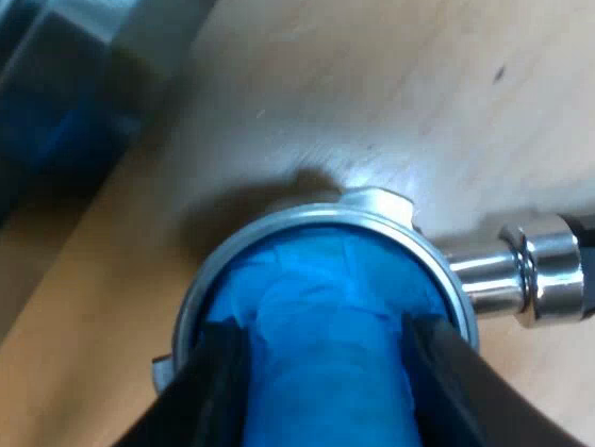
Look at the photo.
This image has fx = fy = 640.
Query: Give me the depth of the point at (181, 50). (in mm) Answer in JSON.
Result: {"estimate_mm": 140}
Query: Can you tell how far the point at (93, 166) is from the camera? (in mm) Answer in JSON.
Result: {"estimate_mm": 139}
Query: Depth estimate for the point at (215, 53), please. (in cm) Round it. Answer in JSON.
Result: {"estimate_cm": 14}
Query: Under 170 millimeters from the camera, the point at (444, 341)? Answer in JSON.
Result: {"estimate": true}
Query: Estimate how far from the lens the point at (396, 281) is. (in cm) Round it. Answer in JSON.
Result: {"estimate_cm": 12}
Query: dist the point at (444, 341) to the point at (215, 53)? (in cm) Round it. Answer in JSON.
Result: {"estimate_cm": 8}
